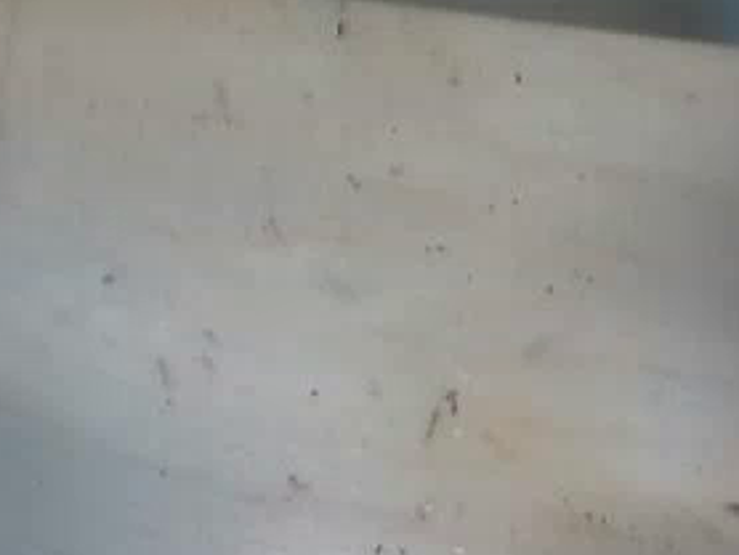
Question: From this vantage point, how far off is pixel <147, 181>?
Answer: Somewhere near 29.9 centimetres.

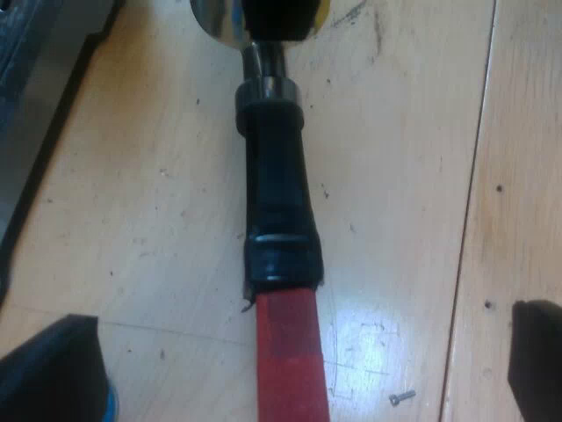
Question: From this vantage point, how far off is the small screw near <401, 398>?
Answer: Somewhere near 27.2 centimetres.

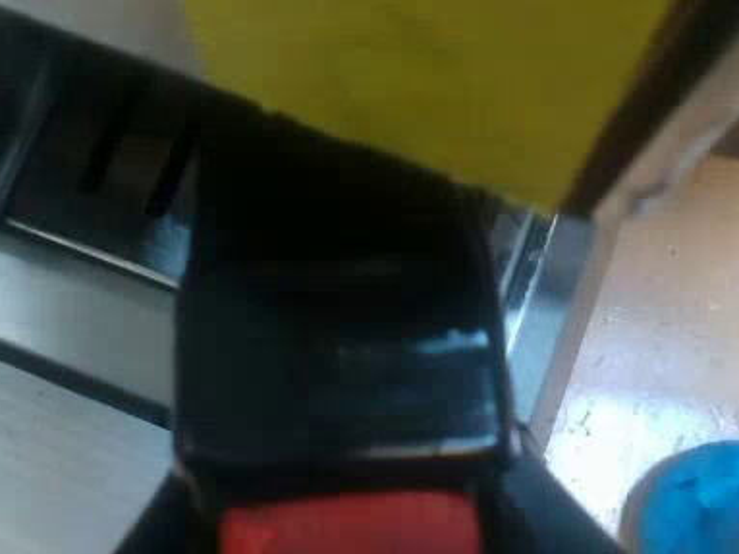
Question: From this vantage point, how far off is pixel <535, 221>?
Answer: Somewhere near 25.6 centimetres.

